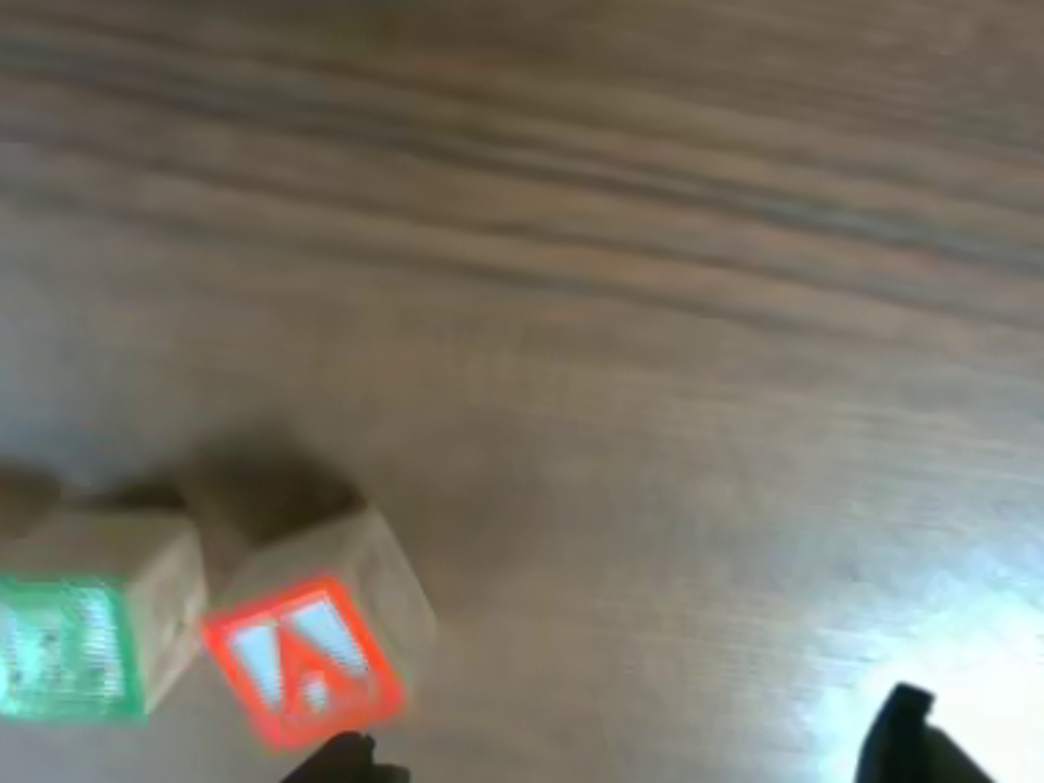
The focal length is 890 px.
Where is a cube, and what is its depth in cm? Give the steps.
Position in the image: (322, 627)
Edges: (228, 683), (419, 587)
Apparent size = sqrt((419 - 228)^2 + (683 - 587)^2) = 214 px
Physical size ≈ 4.1 cm
Distance = focal length * physical size / apparent size = 890 * 4.1 / 214 = 17.1 cm
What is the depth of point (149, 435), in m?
0.18
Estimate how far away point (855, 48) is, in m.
0.15
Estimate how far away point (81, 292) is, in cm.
17.1
